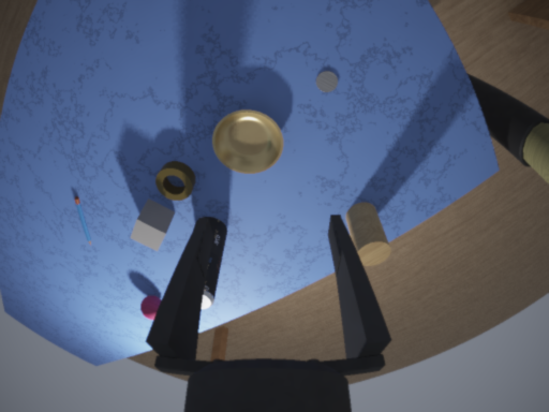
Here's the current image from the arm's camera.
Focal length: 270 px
Please compare the coin located at column 326, row 82 and the ball located at column 149, row 306 and say which is nearer to the camera.
A. the coin
B. the ball
=> A.
How much distance separates the camera from the cylinder located at column 368, row 234?
A. 16.7cm
B. 33.6cm
=> B.
How far back from the lens is the pencil located at column 83, row 219?
A. 207.1cm
B. 120.9cm
C. 70.6cm
D. 41.2cm
=> D.
